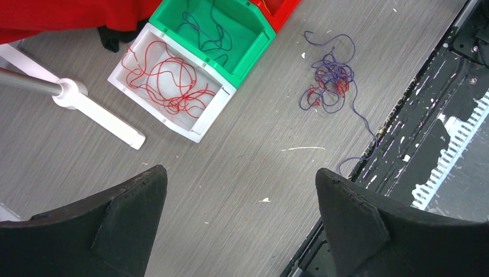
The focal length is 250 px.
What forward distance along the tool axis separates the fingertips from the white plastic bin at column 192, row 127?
21.7 centimetres along the approach axis.
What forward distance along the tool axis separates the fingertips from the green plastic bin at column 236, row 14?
37.9 centimetres along the approach axis.
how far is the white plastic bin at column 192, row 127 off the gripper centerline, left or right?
My estimate is 8.8 centimetres to the left.
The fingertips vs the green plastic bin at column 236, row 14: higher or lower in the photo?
In the photo, the fingertips appear lower than the green plastic bin at column 236, row 14.
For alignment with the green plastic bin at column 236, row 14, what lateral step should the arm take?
1.1 centimetres to the left, roughly.
